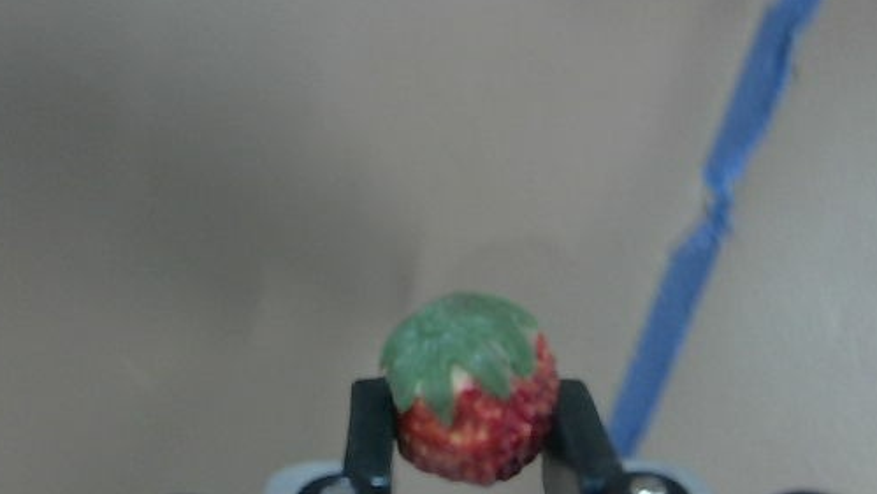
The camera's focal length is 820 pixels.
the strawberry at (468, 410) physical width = 3 cm.
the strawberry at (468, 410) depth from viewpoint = 14 cm.
